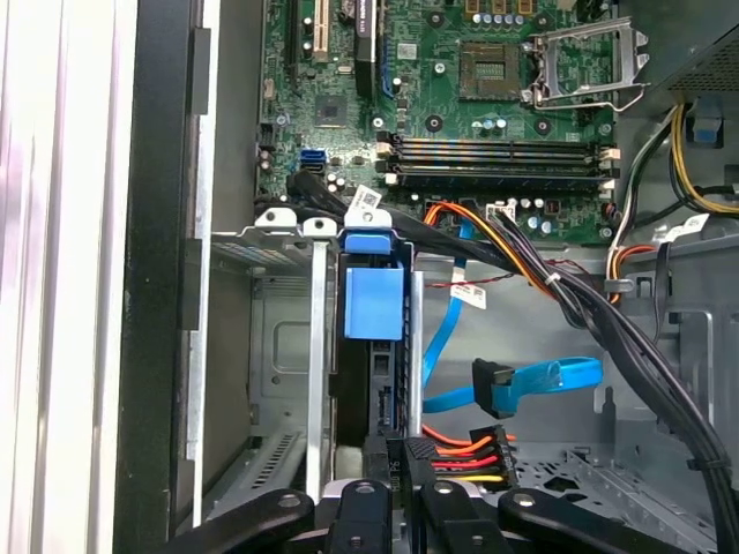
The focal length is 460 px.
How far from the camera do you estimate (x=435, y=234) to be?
24.5 centimetres

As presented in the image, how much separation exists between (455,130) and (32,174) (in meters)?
0.308

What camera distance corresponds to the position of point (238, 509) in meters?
0.103

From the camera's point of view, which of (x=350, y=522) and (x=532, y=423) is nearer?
(x=350, y=522)

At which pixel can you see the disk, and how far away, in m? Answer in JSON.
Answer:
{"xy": [373, 302], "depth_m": 0.168}

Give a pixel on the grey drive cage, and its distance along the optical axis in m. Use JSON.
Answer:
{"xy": [284, 346], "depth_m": 0.322}

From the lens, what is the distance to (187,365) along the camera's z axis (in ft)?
0.516

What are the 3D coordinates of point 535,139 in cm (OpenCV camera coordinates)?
(11.6, -9.9, 31.4)

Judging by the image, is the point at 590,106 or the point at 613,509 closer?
the point at 613,509

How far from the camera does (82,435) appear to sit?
1.062 feet

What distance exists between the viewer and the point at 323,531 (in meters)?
0.102

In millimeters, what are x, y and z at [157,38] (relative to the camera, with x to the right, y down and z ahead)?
(-72, -84, 156)

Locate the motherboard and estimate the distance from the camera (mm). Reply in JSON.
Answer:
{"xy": [462, 104], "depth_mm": 315}

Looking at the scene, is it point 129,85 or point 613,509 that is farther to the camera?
point 129,85

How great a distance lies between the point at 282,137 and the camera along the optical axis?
0.314 m

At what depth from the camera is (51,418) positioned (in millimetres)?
324

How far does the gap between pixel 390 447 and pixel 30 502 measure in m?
0.310

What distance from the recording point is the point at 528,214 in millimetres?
309

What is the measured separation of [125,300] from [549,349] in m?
0.276

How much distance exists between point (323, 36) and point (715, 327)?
284 mm
